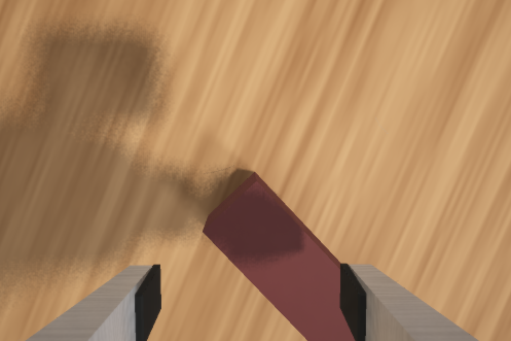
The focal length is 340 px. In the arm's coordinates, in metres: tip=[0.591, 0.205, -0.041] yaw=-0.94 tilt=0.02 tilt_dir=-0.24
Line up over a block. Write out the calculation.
Block: at (283, 263)
Where the gripper would land: (249, 240)
Offset right in the picture: about 0.014 m
Offset up in the picture: about -0.009 m
Picture right, in the arm's axes = (cos(yaw), sin(yaw)) = (cos(-0.94), sin(-0.94)) = (0.590, -0.808)
Picture up, in the arm's axes = (-sin(yaw), cos(yaw)) = (0.808, 0.590)
Move = offset right * picture right + offset up * picture up = 0.014 * (0.590, -0.808) + (-0.009) * (0.808, 0.590) = (0.001, -0.017) m
Target = tip + move = (0.591, 0.205) + (0.001, -0.017) = (0.592, 0.188) m
Distance to move = sqrt(0.001^2 + (-0.017)^2) = 0.017 m
Already lined up (within 0.02 m)? 0.017 < 0.02, so yes
